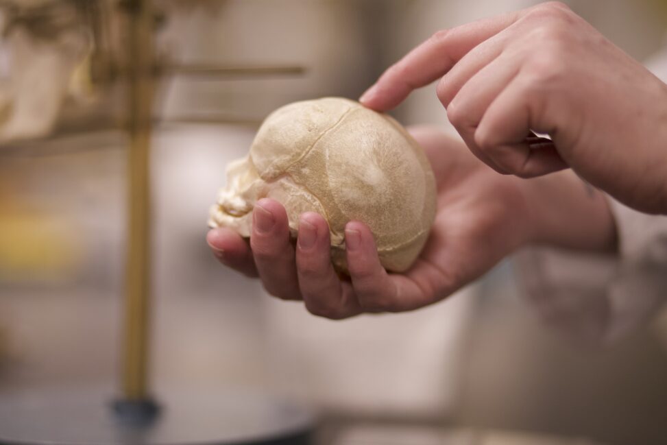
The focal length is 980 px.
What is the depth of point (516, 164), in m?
0.41
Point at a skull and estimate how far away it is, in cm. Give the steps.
Pixel: (336, 177)
Edge pixels: (231, 163), (434, 198)
Span in the image = √((434 - 231)² + (198 - 163)²) = 206 px
Real span ≈ 9.8 cm
Distance = focal length × real span / span in the image = 980 × 9.8 / 206 = 46.6 cm
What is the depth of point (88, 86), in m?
0.56
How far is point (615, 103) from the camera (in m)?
0.40
